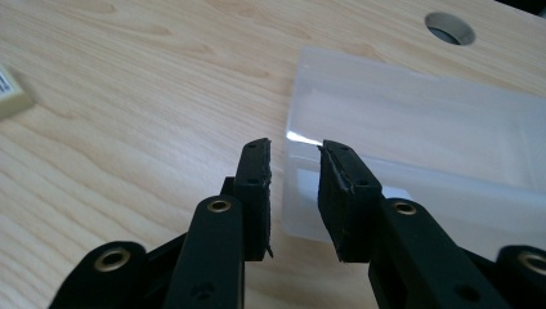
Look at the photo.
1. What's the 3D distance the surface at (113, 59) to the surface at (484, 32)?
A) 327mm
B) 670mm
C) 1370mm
A
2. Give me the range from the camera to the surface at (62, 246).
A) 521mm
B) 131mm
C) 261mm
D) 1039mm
B
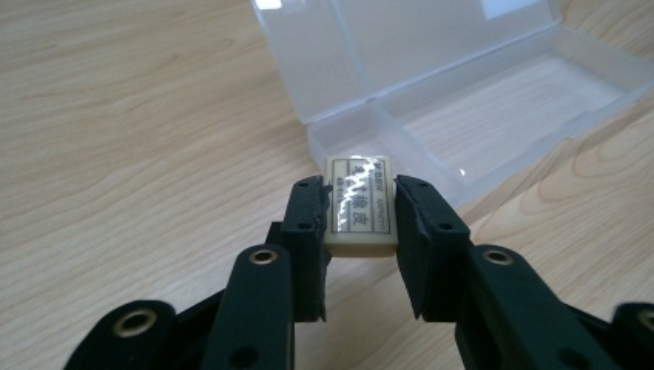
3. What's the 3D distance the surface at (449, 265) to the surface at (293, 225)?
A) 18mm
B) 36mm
B
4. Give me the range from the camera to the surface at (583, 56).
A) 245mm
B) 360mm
A
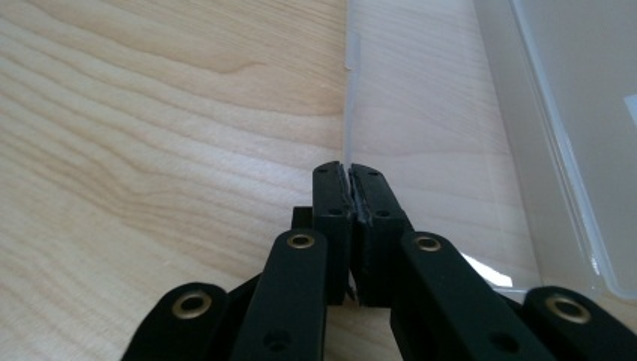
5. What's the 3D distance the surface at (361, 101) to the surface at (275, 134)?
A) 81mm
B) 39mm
B
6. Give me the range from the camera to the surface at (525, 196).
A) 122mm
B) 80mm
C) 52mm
A
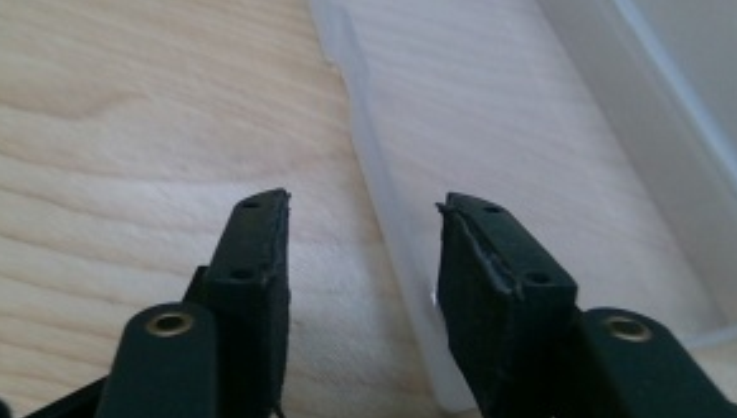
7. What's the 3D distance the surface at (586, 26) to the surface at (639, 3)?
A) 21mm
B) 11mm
A
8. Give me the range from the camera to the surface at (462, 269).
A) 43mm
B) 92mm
B
